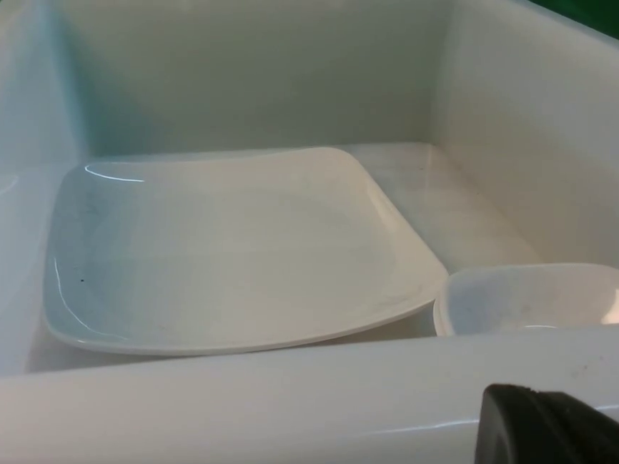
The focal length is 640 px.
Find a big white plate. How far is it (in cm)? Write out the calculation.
Position in the image: (237, 254)
Edge pixels: (46, 265), (421, 240)
Size in the image = sqrt((421 - 46)^2 + (265 - 240)^2) = 376 px
Real size: about 24.6 cm
Distance from the camera = focal length * real size / size in the image = 640 * 24.6 / 376 = 41.9 cm
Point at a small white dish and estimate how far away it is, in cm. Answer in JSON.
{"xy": [498, 299], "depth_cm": 35.7}
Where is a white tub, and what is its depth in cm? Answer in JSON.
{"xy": [552, 151], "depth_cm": 44.0}
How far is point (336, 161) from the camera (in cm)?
55.6
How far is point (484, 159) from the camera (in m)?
0.53
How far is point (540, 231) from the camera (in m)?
0.45
